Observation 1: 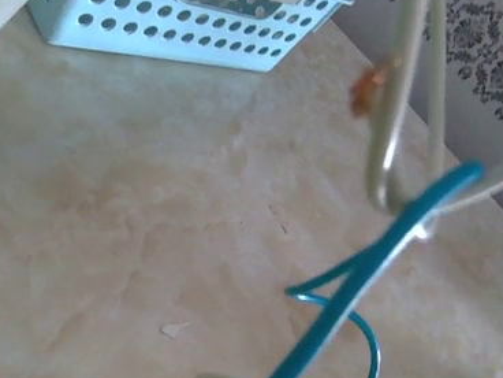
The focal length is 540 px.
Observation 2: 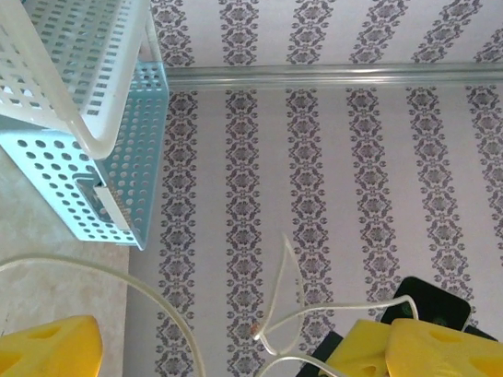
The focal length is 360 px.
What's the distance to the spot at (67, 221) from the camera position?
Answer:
about 38.9 cm
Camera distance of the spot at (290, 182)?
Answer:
about 75.9 cm
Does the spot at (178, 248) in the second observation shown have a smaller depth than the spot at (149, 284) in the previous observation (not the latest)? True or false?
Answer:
false
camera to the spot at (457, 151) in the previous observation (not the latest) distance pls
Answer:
about 65.4 cm
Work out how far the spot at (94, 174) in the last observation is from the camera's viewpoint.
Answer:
about 31.2 cm
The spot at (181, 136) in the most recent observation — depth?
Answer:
about 78.7 cm
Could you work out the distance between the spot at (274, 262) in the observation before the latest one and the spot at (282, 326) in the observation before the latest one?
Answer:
about 4.0 cm
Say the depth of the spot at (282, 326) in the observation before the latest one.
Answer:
about 27.0 cm
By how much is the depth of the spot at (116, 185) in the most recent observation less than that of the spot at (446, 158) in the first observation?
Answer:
7.9 cm
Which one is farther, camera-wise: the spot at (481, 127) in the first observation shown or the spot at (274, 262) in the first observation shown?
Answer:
the spot at (481, 127) in the first observation shown
